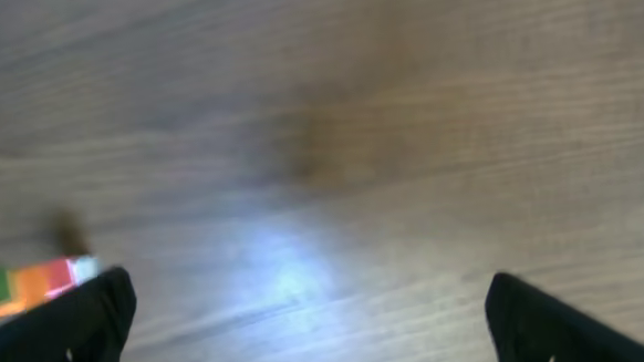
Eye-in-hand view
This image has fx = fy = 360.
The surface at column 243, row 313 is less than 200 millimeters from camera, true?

No.

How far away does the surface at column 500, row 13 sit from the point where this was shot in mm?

328

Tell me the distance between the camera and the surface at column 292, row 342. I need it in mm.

301

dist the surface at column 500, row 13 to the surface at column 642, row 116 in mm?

149

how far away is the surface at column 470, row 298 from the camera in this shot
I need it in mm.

305

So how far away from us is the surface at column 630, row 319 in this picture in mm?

306

